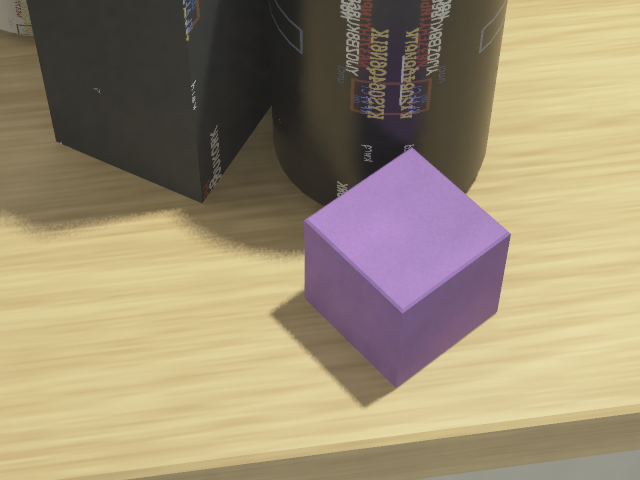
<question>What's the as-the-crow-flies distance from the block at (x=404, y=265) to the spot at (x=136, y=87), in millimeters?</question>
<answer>108 millimetres</answer>
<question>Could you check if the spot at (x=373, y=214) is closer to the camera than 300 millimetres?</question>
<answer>no</answer>
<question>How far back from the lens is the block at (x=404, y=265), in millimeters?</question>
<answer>466 millimetres</answer>
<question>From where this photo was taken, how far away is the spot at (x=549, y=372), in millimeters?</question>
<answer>496 millimetres</answer>
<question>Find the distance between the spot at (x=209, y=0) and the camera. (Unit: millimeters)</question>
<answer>473 millimetres</answer>
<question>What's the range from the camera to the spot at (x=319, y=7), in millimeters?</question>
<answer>452 millimetres</answer>
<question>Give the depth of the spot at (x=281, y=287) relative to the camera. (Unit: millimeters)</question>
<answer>515 millimetres</answer>
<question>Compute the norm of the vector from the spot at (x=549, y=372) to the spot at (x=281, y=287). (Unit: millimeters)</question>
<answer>93 millimetres</answer>
